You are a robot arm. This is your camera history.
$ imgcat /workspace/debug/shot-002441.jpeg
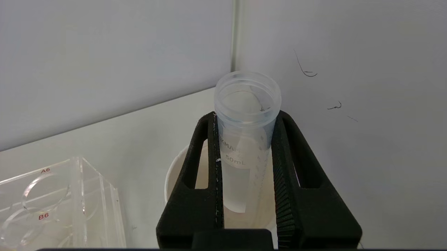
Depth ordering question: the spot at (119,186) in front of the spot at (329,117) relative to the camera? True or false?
false
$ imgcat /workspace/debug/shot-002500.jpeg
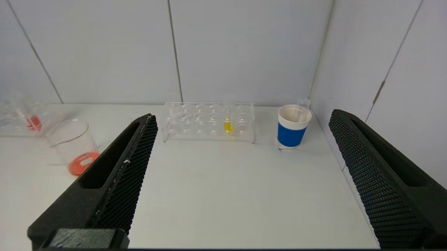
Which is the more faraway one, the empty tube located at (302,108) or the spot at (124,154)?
the empty tube located at (302,108)
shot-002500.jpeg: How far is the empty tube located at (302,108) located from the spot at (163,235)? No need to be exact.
about 409 millimetres
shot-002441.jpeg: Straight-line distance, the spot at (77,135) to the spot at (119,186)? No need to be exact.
about 93 millimetres
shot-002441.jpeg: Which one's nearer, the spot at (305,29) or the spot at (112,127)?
the spot at (305,29)
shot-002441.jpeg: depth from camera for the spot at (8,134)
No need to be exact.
about 260 millimetres
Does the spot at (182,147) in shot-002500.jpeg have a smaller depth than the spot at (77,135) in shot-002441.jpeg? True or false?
false
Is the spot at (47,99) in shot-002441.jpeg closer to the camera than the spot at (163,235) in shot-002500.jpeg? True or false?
true
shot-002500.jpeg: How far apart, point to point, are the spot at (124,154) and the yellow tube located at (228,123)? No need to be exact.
about 480 millimetres
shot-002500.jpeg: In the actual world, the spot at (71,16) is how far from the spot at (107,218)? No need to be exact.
about 699 millimetres
